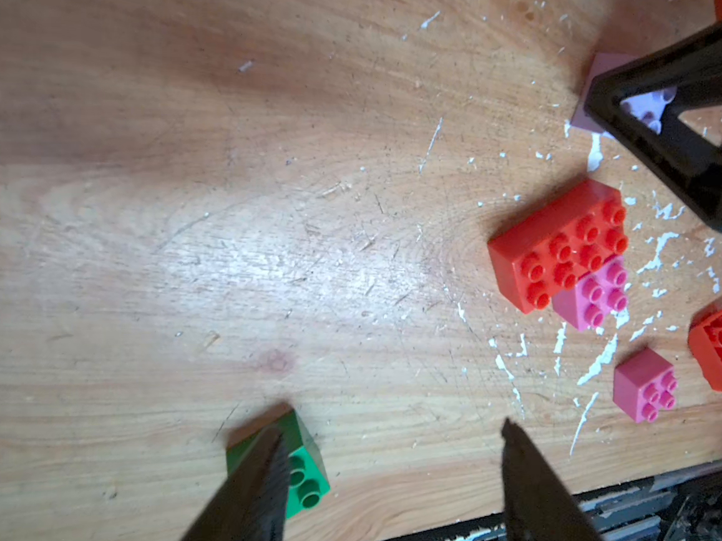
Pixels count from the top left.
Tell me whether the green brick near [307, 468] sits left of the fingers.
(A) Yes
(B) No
A
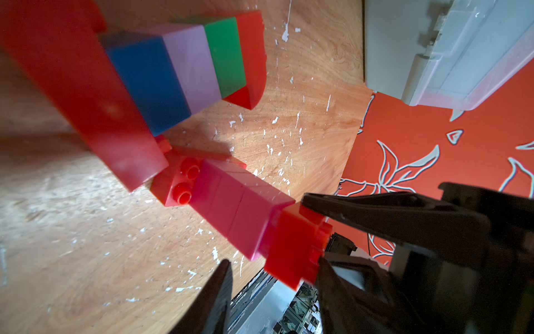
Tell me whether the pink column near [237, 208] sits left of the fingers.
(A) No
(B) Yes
B
